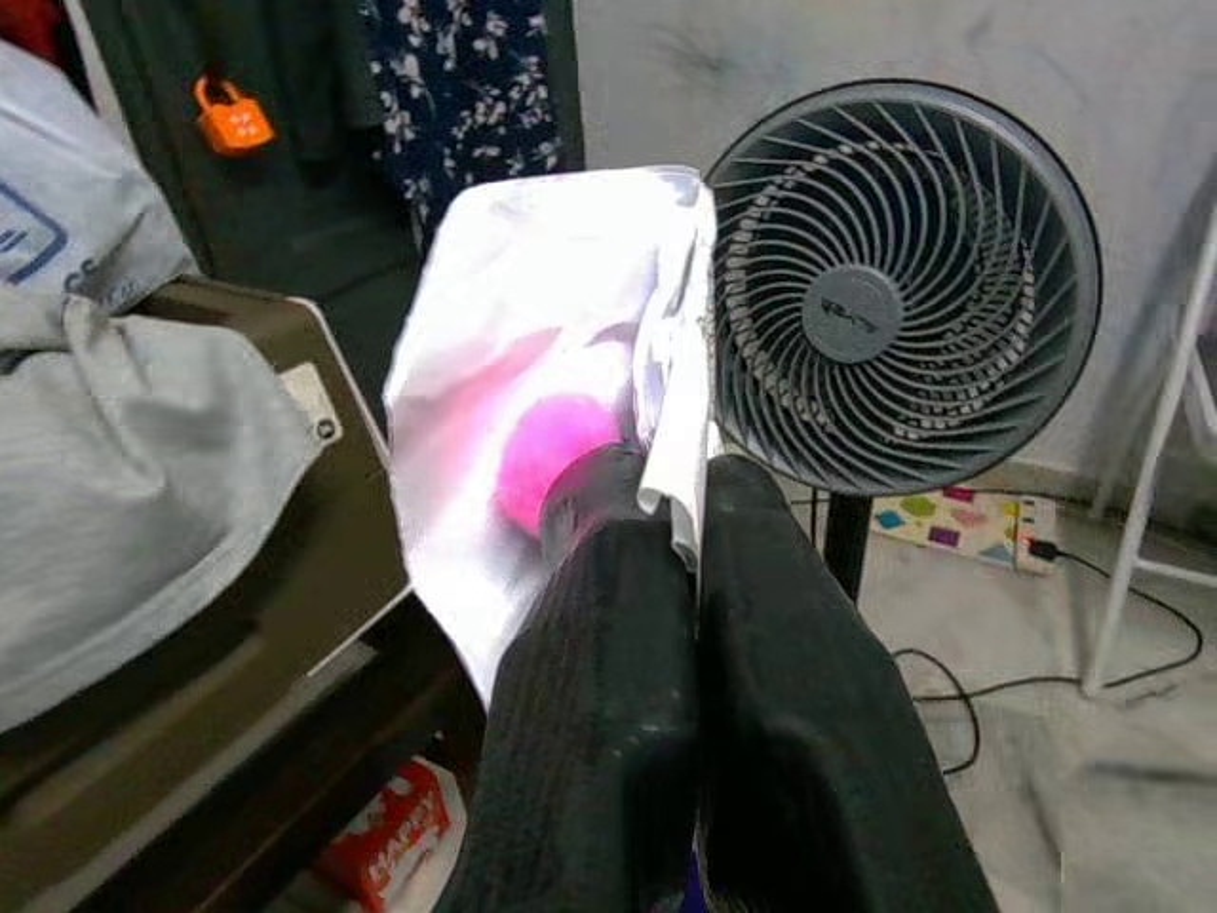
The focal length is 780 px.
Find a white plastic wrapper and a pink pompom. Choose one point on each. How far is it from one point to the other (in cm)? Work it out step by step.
White plastic wrapper: pixel (567, 280), depth: about 11.8 cm
Pink pompom: pixel (560, 428), depth: about 11.3 cm
Gap in the image plane: about 2.3 cm
Depth gap = 11.8 - 11.3 = 0.5 cm
Distance = sqrt(gap in the image plane^2 + depth gap^2) = sqrt(2.3^2 + 0.5^2) = 2.4 cm
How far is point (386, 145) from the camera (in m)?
0.96
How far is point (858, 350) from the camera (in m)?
0.49
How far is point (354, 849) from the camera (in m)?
0.81
